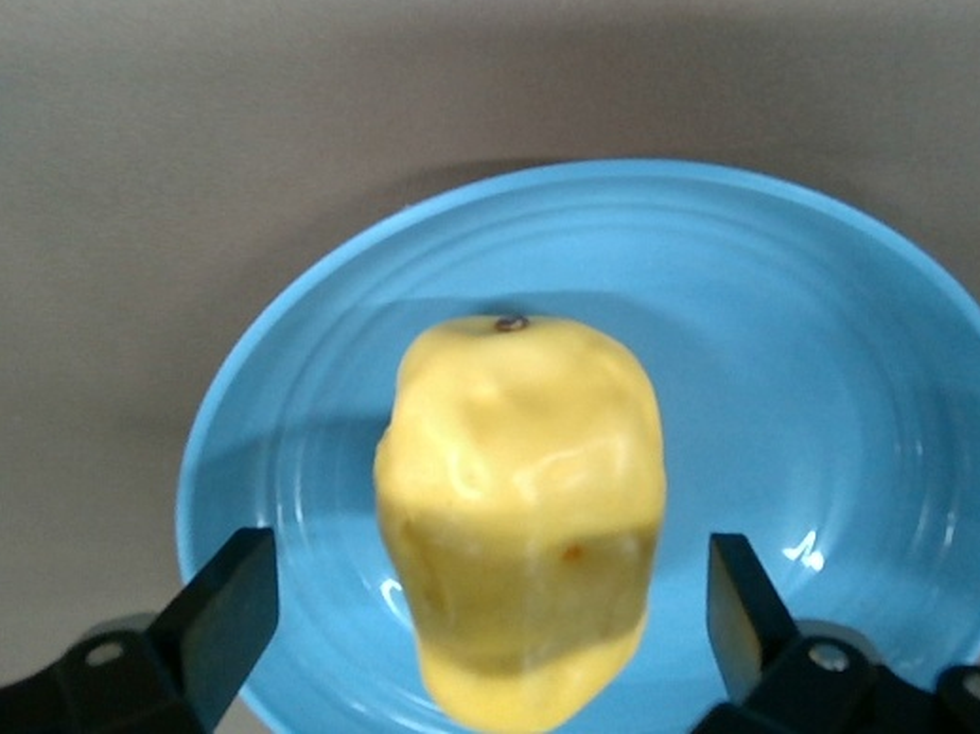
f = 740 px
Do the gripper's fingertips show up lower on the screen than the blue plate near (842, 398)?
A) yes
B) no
A
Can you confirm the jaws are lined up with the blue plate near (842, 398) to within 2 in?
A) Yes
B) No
B
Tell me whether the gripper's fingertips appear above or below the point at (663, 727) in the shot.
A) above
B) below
A
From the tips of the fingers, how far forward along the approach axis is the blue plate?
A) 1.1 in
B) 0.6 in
B
